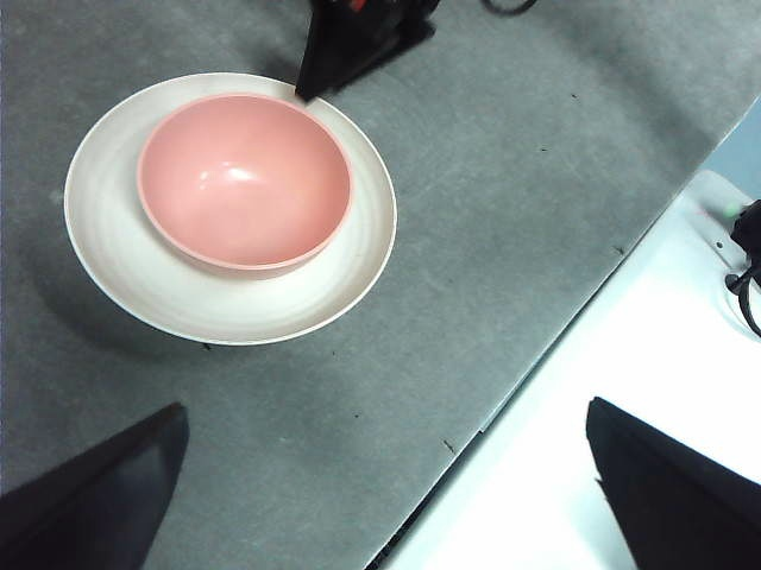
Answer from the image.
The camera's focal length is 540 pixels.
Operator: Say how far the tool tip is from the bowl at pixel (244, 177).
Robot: 28.9 cm
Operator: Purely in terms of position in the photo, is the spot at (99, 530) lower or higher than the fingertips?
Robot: lower
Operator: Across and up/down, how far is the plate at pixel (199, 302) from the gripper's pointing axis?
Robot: 11.6 cm to the left / 5.3 cm down
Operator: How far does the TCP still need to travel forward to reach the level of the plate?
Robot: 19.7 cm
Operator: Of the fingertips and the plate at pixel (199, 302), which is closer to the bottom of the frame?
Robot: the fingertips
